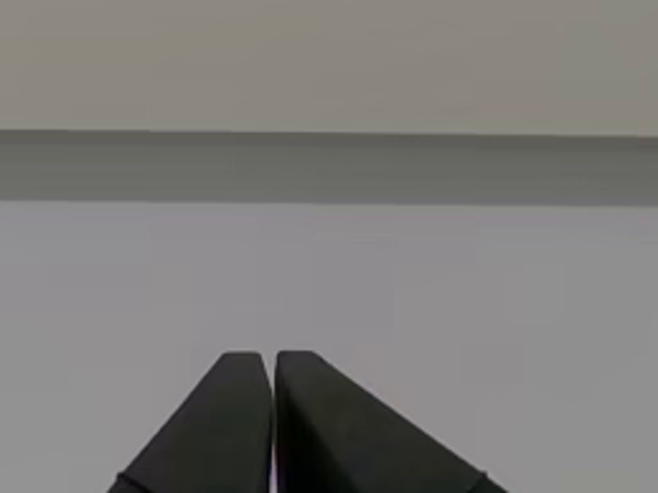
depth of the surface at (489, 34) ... 47.4 cm.
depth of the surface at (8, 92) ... 43.9 cm.
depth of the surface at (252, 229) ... 53.0 cm.
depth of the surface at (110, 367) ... 54.2 cm.
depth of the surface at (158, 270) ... 52.7 cm.
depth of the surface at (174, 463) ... 7.4 cm.
